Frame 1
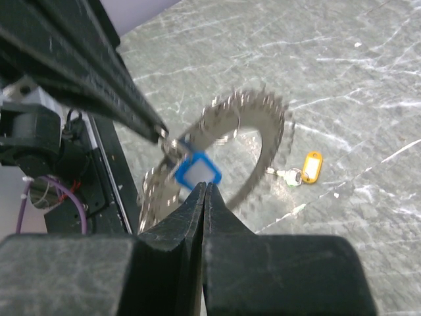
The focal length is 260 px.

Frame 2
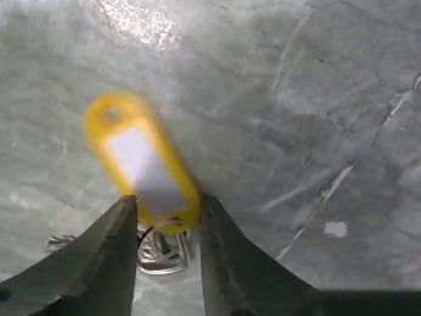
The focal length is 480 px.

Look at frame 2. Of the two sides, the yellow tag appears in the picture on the left.
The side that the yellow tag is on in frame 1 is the right.
